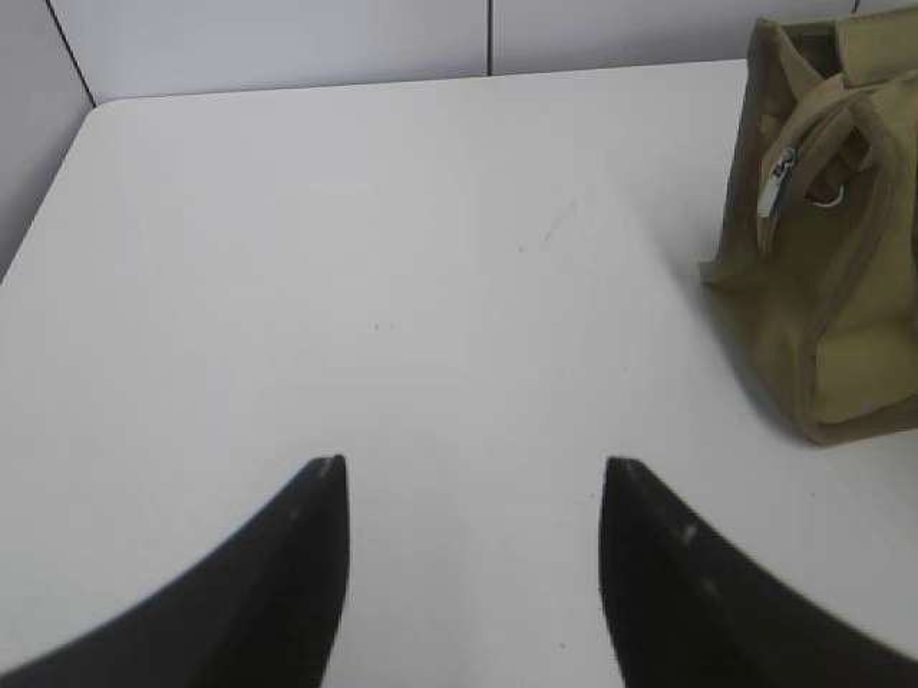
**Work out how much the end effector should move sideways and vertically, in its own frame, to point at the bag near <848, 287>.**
right: 7.1in, then down: 1.3in

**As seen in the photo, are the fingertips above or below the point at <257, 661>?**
above

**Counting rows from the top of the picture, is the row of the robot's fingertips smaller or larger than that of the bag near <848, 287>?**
larger

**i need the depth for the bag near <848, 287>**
~13.3in

